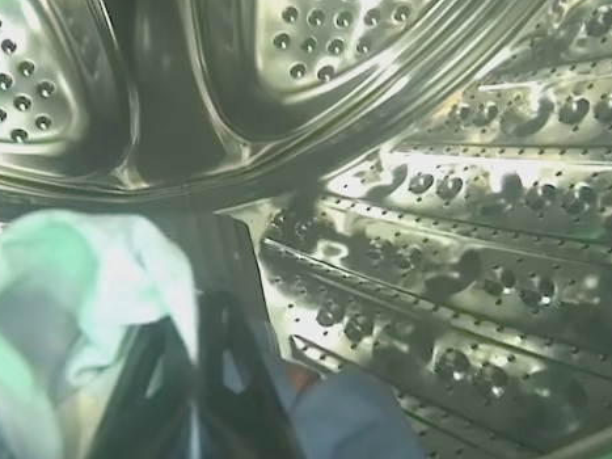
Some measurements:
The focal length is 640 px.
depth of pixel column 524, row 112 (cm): 34
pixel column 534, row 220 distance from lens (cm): 31
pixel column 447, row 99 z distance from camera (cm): 37
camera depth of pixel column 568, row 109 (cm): 32
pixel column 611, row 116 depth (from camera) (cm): 30
